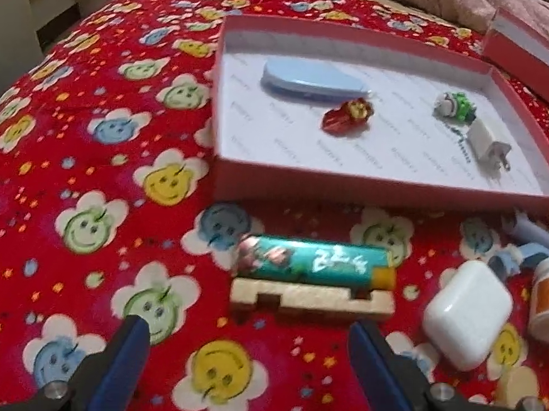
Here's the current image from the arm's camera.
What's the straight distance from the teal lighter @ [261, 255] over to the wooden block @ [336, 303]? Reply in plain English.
The distance from the teal lighter @ [261, 255] to the wooden block @ [336, 303] is 1.6 inches.
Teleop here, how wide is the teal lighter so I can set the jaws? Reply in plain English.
The teal lighter is approximately 0.8 inches in width.
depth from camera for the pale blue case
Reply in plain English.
The depth of the pale blue case is 8.8 inches.
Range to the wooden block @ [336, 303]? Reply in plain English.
The scene depth at the wooden block @ [336, 303] is 5.8 inches.
